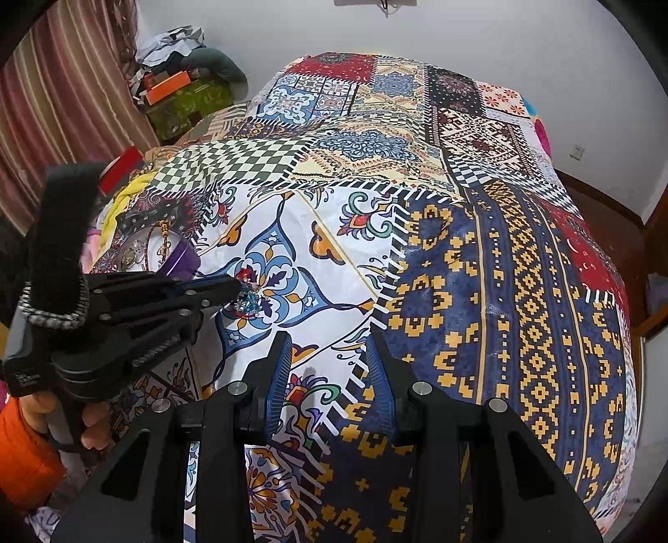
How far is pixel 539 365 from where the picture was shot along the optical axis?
0.090 metres

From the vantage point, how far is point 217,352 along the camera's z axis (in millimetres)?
175

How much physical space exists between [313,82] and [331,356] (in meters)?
0.645

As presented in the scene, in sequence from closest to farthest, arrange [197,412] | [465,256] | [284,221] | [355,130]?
[197,412]
[465,256]
[284,221]
[355,130]

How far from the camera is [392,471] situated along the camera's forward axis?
3.17 inches

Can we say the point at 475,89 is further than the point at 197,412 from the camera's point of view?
Yes

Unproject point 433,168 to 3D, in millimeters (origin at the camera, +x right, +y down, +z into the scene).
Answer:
(135, -136, 284)

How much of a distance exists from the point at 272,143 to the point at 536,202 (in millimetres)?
304

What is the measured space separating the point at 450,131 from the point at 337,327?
1.552ft

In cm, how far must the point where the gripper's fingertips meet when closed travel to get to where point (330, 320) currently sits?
4.8

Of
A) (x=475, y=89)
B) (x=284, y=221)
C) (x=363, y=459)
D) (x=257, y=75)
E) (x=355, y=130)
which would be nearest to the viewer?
(x=363, y=459)

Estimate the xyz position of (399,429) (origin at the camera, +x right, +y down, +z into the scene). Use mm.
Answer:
(21, 44, 63)

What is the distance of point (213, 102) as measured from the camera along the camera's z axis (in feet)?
4.194

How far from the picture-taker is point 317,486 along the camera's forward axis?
91mm

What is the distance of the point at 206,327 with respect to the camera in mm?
187

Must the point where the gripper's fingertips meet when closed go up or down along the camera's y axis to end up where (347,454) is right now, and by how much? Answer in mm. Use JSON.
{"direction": "down", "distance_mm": 41}

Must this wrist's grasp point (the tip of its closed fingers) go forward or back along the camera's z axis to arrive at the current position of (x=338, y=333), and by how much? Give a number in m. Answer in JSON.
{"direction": "forward", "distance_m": 0.038}

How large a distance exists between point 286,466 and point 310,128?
505 mm

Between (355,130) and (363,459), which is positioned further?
(355,130)

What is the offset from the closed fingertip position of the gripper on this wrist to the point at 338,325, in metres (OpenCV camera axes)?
(0.007, -0.003, 0.042)

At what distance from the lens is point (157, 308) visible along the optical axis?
123 millimetres

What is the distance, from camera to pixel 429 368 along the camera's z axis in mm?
115

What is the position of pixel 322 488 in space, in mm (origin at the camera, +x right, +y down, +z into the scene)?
(-2, 98, 90)

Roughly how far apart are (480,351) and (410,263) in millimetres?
86

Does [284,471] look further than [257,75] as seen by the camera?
No

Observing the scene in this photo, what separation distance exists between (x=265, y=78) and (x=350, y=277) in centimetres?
172.1

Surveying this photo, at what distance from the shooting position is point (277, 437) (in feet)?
0.386
